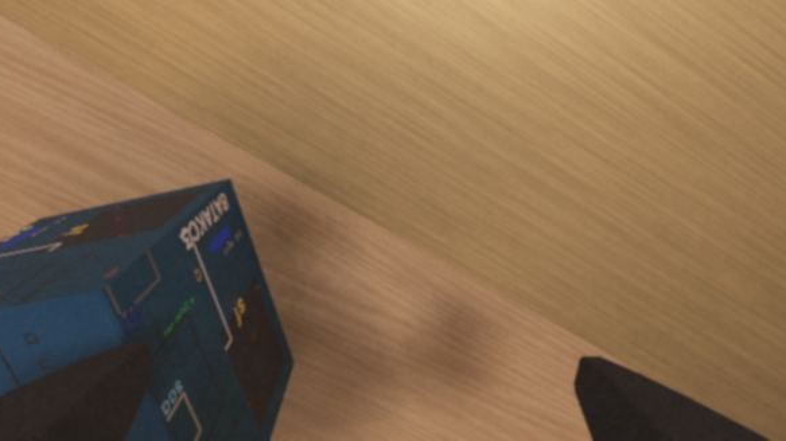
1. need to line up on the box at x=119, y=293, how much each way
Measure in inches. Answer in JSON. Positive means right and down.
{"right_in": -2.6, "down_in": -0.4}
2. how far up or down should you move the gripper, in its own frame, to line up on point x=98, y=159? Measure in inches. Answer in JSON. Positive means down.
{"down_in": -0.8}
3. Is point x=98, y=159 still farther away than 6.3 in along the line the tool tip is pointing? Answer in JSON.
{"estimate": false}
